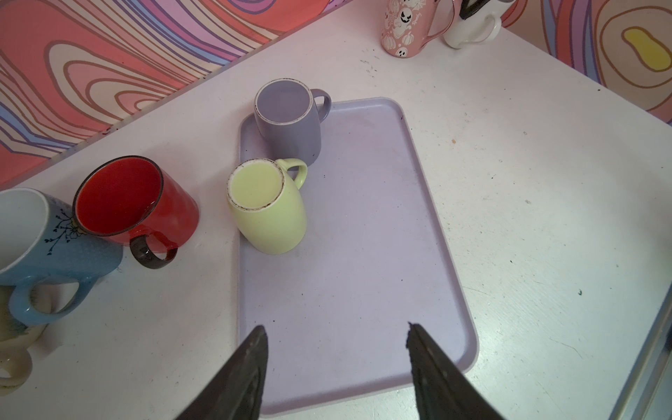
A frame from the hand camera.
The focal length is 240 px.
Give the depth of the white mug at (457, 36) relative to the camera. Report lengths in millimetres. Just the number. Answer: 447
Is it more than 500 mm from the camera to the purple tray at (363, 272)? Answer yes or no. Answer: no
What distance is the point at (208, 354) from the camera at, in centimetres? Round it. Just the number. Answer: 27
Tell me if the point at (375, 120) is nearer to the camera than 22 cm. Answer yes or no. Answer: no
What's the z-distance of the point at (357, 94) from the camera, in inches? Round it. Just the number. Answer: 17
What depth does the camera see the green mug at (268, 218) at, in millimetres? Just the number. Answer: 236
